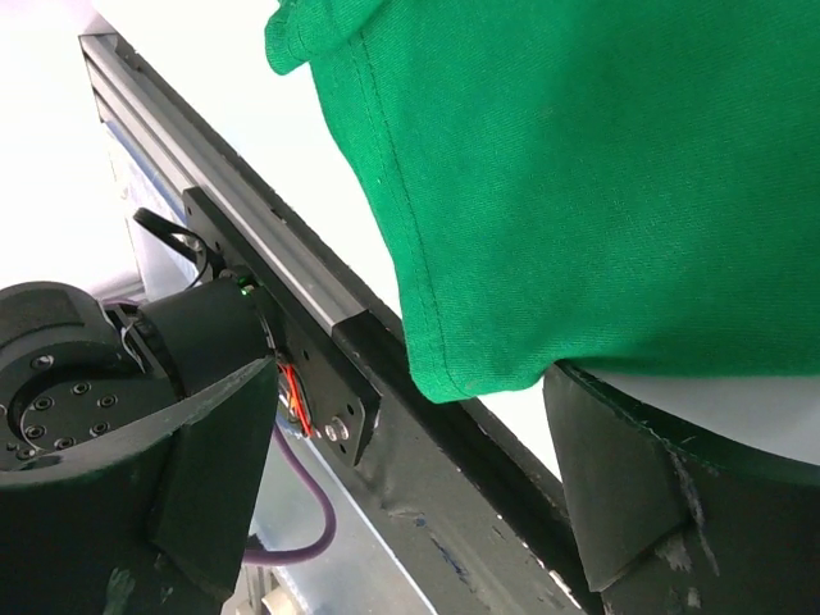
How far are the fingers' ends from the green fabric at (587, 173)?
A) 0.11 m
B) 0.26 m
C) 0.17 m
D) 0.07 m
D
